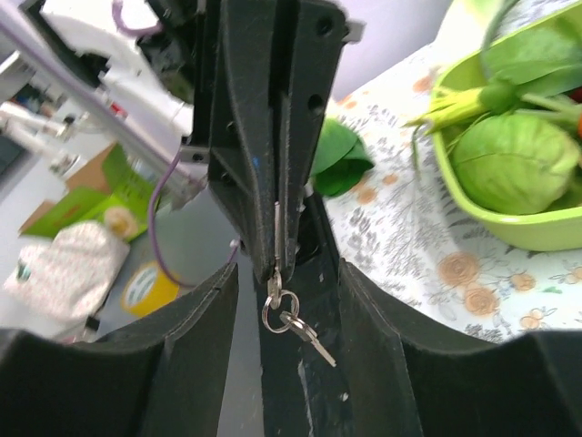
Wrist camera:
The spot at pixel (x=407, y=136) appears at a camera distance of 52.9 cm.
Of the spot at pixel (x=519, y=20) and the spot at pixel (x=232, y=422), the one sitting further away is the spot at pixel (x=519, y=20).
Measured point to point, the spot at pixel (x=476, y=250) and the spot at pixel (x=466, y=107) are 14.5 cm apart.
